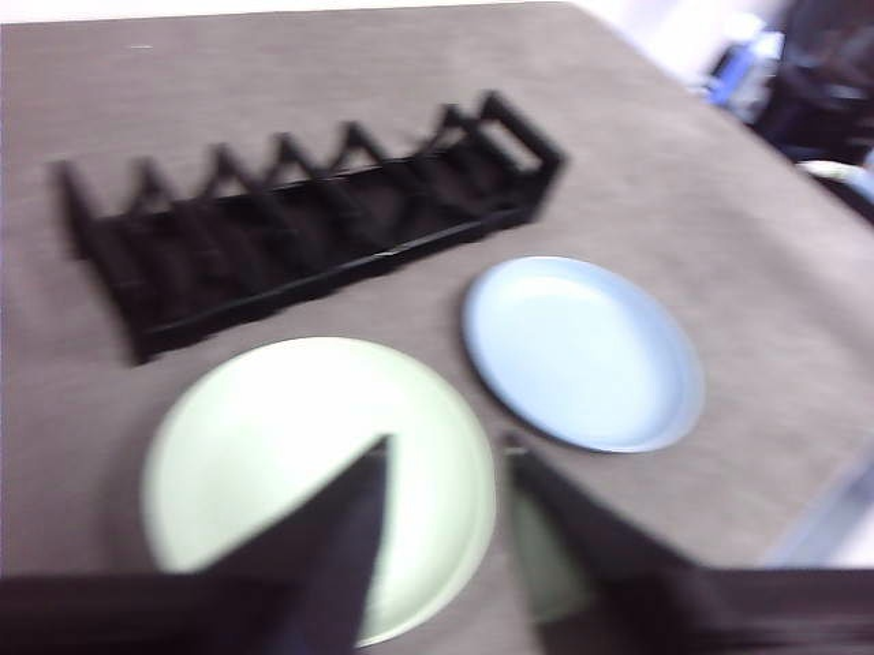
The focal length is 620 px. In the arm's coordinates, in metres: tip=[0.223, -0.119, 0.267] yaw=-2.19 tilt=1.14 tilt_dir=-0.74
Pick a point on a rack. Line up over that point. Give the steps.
Rack: pixel (307, 219)
Going straight down, the gripper lands: below the picture
Error right in the picture ≈ -0.064 m
Error up in the picture ≈ 0.351 m
Picture right, in the arm's axes = (cos(yaw), sin(yaw)) = (cos(-2.19), sin(-2.19)) = (-0.580, -0.814)
Picture up, in the arm's axes = (-sin(yaw), cos(yaw)) = (0.814, -0.580)
Move = error right · picture right + error up · picture up = -0.064 · (-0.580, -0.814) + 0.351 · (0.814, -0.580) = (0.323, -0.151) m
Target = tip + move = (0.223, -0.119) + (0.323, -0.151) = (0.546, -0.270) m
Length of the move = √(0.323² + (-0.151)²) = 0.357 m
Already lined up (within 0.02 m)? 0.357 ≥ 0.02, so no
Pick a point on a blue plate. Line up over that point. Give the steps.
Blue plate: pixel (583, 350)
Going straight down, the gripper lands: below the picture
Error right in the picture ≈ 0.184 m
Error up in the picture ≈ 0.283 m
Picture right, in the arm's axes = (cos(yaw), sin(yaw)) = (cos(-2.19), sin(-2.19)) = (-0.580, -0.814)
Picture up, in the arm's axes = (-sin(yaw), cos(yaw)) = (0.814, -0.580)
Move = error right · picture right + error up · picture up = 0.184 · (-0.580, -0.814) + 0.283 · (0.814, -0.580) = (0.124, -0.314) m
Target = tip + move = (0.223, -0.119) + (0.124, -0.314) = (0.347, -0.433) m
Length of the move = √(0.124² + (-0.314)²) = 0.338 m
Already lined up (within 0.02 m)? 0.338 ≥ 0.02, so no
